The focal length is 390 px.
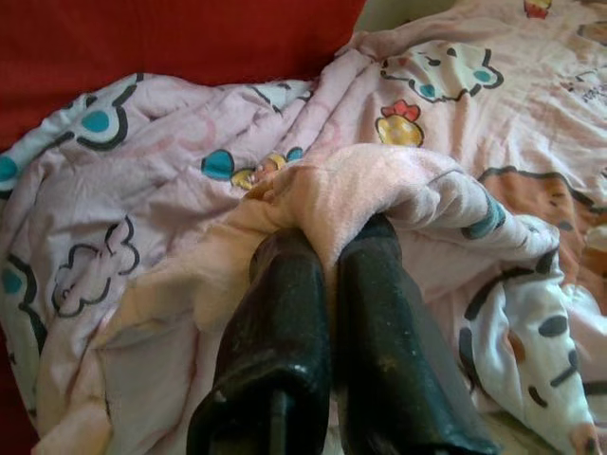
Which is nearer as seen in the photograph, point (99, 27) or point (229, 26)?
point (99, 27)

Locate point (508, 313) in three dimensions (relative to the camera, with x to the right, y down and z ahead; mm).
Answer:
(175, 76, 321)

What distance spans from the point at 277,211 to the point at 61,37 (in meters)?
0.374

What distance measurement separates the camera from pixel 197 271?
0.102m

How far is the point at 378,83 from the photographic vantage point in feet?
2.106

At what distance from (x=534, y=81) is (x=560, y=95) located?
5.0 centimetres

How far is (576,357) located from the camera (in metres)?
0.307

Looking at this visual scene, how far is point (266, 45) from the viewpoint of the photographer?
55.1 centimetres

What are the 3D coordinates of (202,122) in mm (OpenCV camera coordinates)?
(-116, -117, 443)

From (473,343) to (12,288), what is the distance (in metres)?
0.446

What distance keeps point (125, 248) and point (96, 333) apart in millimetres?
84

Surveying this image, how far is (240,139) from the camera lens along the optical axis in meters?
0.441

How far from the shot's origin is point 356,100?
58.7 cm

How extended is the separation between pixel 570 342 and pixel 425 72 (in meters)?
0.481

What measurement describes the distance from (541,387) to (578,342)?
0.169 ft

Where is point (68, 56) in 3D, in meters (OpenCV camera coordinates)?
(-0.226, -0.162, 0.368)

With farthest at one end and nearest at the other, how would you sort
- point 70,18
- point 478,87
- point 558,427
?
point 478,87 > point 70,18 > point 558,427

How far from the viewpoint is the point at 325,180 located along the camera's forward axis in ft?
0.281

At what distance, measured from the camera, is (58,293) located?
0.376 metres

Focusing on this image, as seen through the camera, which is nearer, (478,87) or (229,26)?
(229,26)

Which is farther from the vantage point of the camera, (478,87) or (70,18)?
(478,87)

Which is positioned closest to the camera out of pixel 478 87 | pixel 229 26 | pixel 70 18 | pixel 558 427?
pixel 558 427

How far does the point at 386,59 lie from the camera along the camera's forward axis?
0.709m
